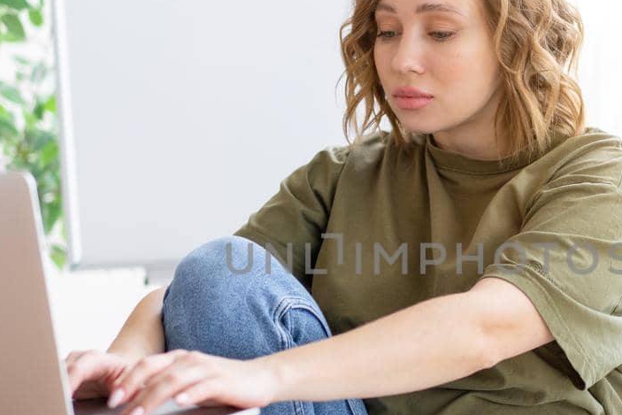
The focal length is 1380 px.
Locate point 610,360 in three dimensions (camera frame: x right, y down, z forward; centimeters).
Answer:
(27, 14, 122)

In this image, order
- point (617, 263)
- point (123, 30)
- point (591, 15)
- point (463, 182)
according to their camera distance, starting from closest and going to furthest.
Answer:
point (617, 263), point (463, 182), point (123, 30), point (591, 15)

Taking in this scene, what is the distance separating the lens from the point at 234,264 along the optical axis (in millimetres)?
1281

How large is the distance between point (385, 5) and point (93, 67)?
0.79 meters

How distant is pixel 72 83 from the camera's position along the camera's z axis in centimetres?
214

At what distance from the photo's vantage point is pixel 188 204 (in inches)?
84.4

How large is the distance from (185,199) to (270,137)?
0.53ft

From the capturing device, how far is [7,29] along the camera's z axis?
2.60 meters

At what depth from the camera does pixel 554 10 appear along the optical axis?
58.7 inches

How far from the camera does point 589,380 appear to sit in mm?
1210

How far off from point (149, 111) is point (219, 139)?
0.11 m

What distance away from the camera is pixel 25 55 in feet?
10.4

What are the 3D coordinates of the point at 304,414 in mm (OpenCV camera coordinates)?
(-5, 183, 1216)

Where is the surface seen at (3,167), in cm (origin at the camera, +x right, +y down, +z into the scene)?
(-61, -8, 281)

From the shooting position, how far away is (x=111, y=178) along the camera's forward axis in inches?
84.1

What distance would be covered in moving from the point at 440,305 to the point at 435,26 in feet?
1.30

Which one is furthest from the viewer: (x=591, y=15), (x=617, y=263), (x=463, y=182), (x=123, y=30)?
(x=591, y=15)

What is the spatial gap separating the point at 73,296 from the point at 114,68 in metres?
0.64

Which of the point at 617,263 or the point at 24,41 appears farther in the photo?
the point at 24,41

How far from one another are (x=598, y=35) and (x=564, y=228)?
1382 mm

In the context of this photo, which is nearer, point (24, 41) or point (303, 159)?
point (303, 159)

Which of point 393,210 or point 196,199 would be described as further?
point 196,199

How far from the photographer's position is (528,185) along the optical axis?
1401mm
